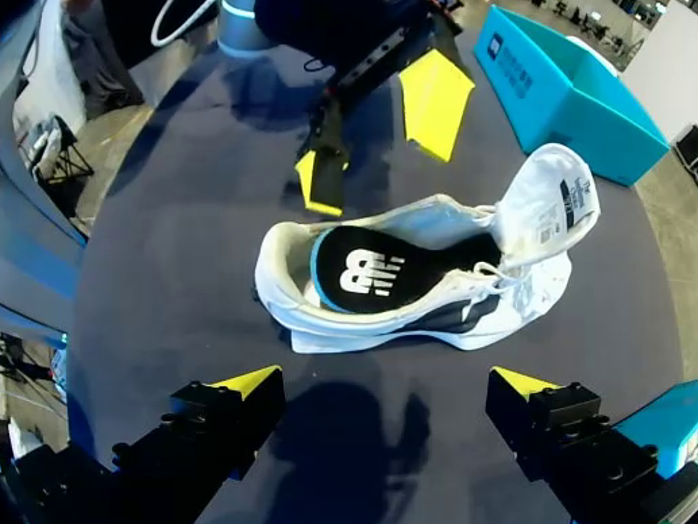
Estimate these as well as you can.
(1) Give the depth of the black foam insole near (382, 268) relative to the camera. In mm, please.
Solution: Looks like 187 mm.
(2) Distance from camera to the point at (393, 81) minus distance to the point at (371, 274): what is it, in mm?
Solution: It's 219 mm farther away.
(3) I want to know how far the point at (475, 47) is from the camera. In mm, please.
Solution: 464 mm.
(4) Is the point at (396, 427) less than 87 mm from the camera?
Solution: No
